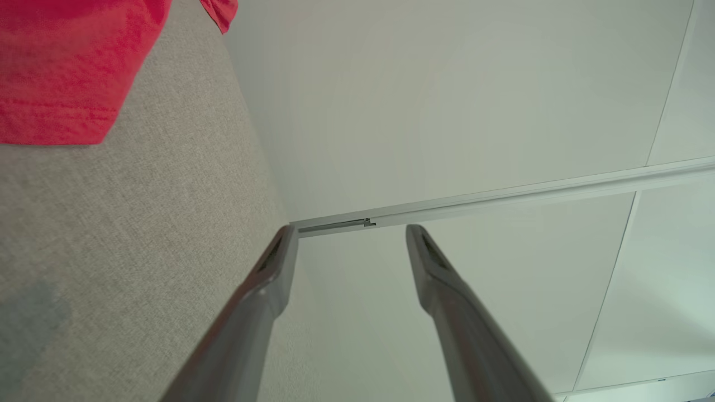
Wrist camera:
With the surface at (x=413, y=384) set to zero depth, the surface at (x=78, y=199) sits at -92.6 cm.
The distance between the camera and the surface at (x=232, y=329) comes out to 6.3 cm.
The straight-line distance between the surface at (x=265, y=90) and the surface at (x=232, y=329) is 62.2 cm.
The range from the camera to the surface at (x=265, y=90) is 60.2 cm.
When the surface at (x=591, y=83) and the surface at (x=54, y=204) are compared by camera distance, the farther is the surface at (x=591, y=83).
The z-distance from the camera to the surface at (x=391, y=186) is 71.4 cm.
